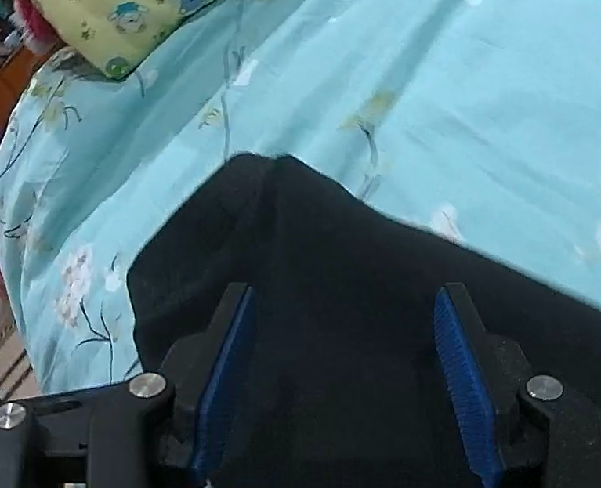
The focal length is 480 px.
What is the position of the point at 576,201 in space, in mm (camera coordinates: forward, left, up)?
(184, -119, 15)

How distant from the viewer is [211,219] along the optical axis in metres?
0.237

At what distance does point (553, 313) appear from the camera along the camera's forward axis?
0.155 metres

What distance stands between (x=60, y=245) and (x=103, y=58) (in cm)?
17.4

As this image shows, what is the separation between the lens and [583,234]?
0.176m

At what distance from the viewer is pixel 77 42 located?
365mm

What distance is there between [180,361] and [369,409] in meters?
0.103

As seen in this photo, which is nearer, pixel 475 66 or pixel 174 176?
pixel 475 66

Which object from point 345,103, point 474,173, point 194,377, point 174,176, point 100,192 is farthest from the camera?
point 100,192

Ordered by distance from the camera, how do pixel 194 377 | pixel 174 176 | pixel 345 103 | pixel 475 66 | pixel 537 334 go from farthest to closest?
pixel 174 176 > pixel 345 103 > pixel 475 66 > pixel 537 334 > pixel 194 377

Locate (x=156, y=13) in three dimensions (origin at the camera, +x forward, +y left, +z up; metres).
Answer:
(0.376, 0.131, 0.197)

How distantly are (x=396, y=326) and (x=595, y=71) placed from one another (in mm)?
164

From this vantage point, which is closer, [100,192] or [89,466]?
[89,466]

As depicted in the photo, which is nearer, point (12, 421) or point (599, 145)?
point (12, 421)

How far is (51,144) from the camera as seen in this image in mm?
402

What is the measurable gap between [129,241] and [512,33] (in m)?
0.300

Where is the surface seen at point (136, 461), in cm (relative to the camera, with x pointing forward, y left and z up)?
(6.5, 2.5, -3.4)

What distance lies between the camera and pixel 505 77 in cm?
23.3

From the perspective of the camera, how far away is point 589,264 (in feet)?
0.555

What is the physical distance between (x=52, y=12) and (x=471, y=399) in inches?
16.56

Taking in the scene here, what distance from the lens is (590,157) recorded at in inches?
7.38

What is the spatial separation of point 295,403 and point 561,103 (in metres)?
0.189

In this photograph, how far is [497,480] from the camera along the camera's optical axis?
67mm
